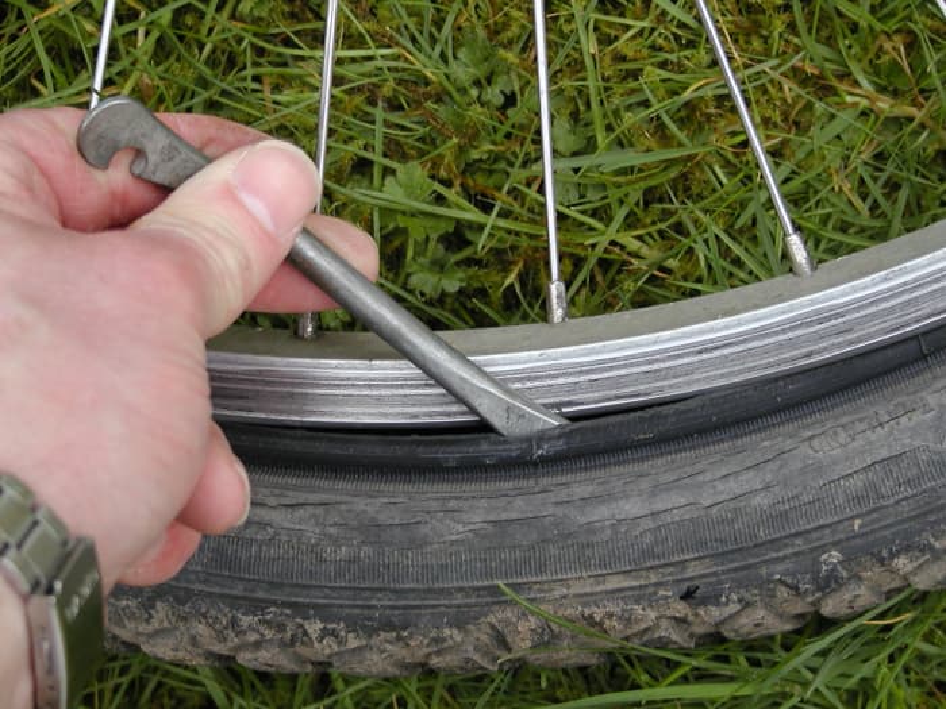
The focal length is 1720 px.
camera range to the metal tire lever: 14in
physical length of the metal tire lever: 4in
